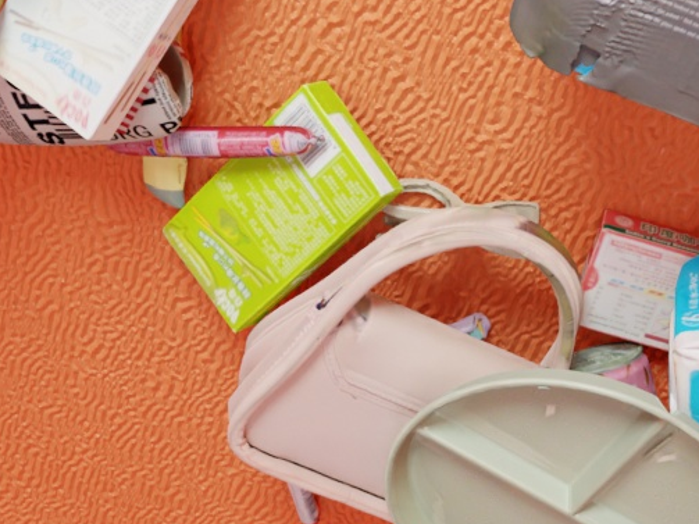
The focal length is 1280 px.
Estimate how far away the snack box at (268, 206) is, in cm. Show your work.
Edge pixels: (197, 282), (363, 130)
Physical size ≈ 14.1 cm
Apparent size = √((363 - 197)² + (282 - 130)²) = 225 px
Depth = focal length × physical size / apparent size = 1280 × 14.1 / 225 = 80.2 cm
